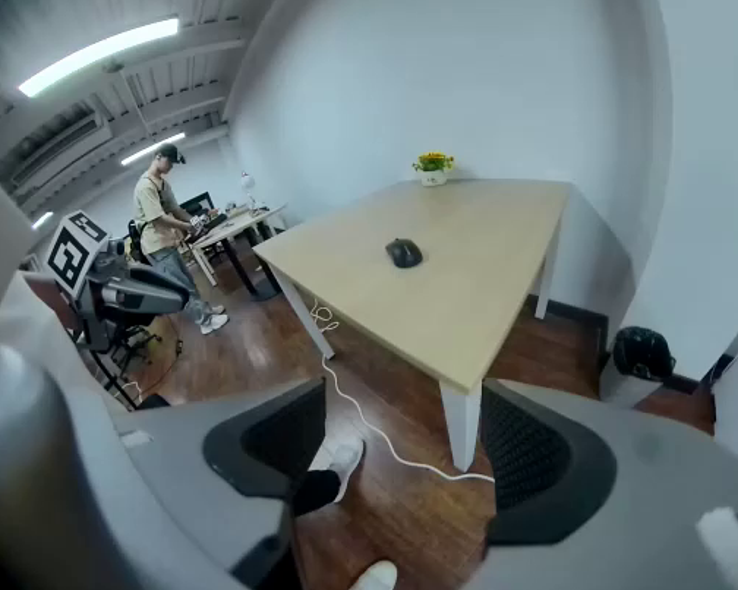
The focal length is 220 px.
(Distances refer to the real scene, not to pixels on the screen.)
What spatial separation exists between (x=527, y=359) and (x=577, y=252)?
59.2 cm

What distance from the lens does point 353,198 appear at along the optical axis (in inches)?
71.97

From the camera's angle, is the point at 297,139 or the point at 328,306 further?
the point at 297,139

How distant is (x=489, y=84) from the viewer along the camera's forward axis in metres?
0.635

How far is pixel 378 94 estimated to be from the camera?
1.060m

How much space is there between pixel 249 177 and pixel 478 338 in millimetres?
2068

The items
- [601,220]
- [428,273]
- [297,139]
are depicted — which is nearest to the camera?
[428,273]

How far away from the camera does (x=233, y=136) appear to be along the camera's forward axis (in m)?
3.395

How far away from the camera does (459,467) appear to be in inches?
26.78

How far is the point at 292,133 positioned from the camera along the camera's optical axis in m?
1.963

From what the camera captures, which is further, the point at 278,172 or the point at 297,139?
the point at 278,172

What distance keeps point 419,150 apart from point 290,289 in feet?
3.452

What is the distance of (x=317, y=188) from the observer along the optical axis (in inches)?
85.30

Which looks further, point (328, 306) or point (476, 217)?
point (476, 217)

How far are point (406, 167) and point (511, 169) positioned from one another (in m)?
0.663

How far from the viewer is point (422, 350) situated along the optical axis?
0.894 ft

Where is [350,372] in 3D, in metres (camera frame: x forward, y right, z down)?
(1.235, -0.109, 0.437)

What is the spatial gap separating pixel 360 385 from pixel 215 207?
18.161ft

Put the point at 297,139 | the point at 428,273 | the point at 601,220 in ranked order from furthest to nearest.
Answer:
the point at 297,139 → the point at 601,220 → the point at 428,273

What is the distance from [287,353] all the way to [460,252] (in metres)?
1.390

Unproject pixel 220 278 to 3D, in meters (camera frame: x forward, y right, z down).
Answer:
(3.099, -2.242, -0.205)

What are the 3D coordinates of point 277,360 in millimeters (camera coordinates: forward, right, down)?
(1469, -624, 448)

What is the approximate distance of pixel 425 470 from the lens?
736 mm
